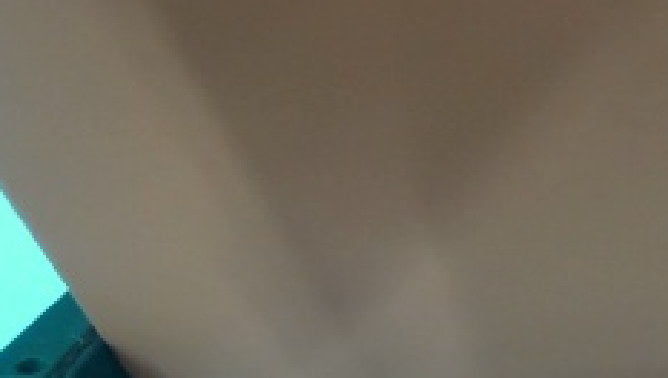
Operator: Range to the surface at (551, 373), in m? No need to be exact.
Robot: That's 0.07 meters.
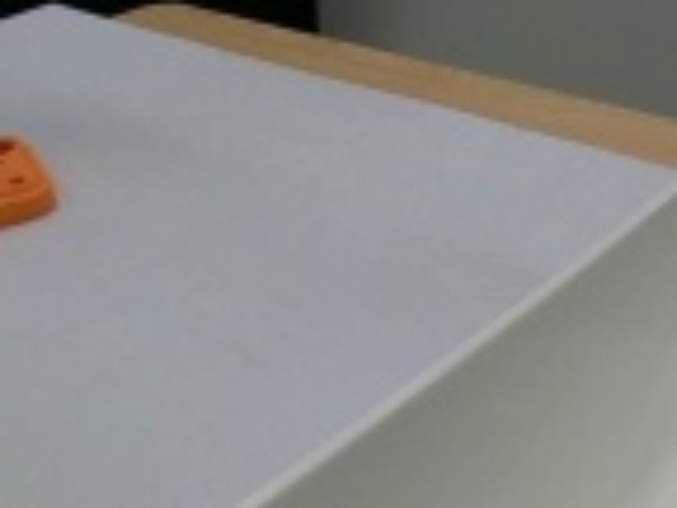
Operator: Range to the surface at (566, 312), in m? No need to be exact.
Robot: That's 0.21 meters.
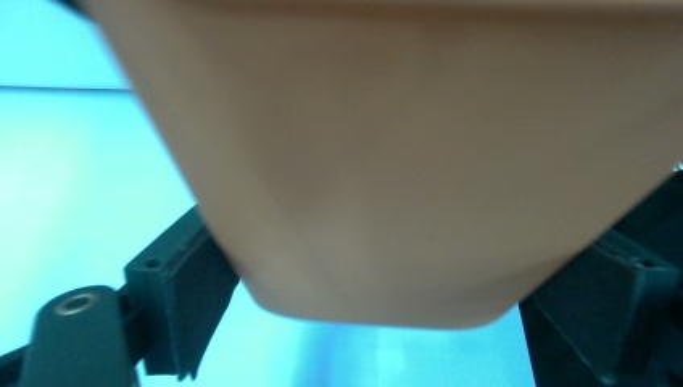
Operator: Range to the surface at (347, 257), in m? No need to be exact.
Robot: That's 0.07 meters.
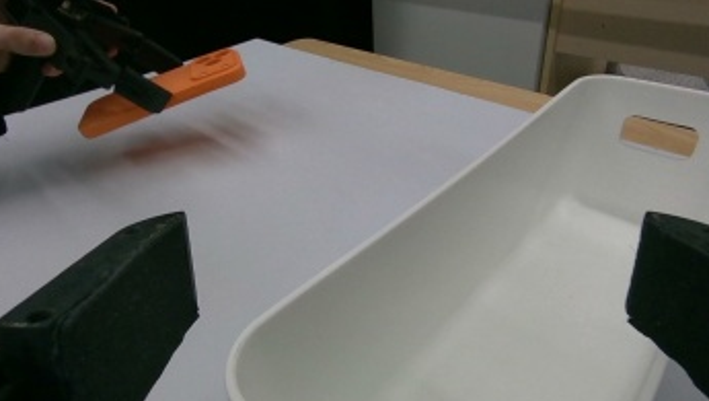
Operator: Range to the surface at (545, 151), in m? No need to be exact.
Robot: That's 0.26 meters.
